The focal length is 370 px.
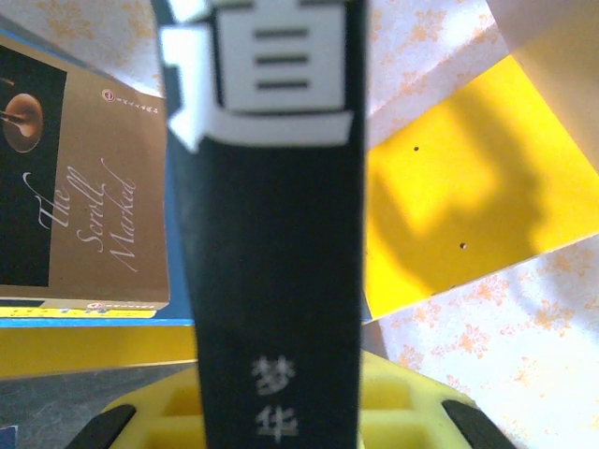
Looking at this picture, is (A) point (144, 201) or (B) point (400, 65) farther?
(B) point (400, 65)

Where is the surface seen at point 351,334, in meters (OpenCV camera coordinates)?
(0.007, 0.014, 0.047)

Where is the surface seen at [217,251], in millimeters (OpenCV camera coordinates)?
(-10, 3, 45)

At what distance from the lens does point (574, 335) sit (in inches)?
21.05

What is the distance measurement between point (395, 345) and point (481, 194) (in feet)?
1.429

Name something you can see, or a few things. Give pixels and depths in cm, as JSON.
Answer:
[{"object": "tan-brown book", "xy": [104, 196], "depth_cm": 21.2}, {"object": "dark book", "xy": [272, 235], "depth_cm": 4.5}]

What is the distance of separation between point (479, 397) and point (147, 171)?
615mm

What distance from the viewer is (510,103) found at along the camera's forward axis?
0.363 m

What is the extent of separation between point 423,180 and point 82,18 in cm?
45.0

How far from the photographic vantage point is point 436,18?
1.667 ft

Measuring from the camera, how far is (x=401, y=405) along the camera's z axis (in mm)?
70

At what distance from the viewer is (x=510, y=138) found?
0.359m

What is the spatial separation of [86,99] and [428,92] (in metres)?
0.547

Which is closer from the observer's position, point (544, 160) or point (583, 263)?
point (544, 160)

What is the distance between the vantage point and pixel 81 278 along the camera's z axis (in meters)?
0.184

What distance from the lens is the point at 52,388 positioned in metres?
0.294

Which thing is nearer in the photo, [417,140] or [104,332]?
[104,332]

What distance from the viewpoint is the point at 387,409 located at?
67mm
